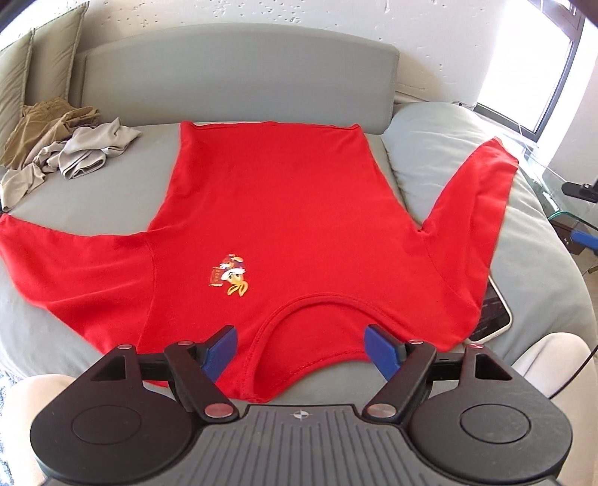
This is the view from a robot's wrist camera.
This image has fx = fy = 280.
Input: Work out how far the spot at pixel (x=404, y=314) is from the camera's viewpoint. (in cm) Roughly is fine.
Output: It's 27 cm away.
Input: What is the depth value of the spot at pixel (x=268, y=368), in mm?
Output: Roughly 222 mm from the viewpoint.
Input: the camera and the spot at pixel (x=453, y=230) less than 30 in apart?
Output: yes
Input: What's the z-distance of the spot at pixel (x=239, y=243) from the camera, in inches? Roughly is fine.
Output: About 13 in from the camera.
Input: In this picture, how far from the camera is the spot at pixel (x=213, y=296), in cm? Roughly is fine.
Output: Maybe 26 cm.
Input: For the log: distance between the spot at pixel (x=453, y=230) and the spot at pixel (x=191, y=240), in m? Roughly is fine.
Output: 0.35 m
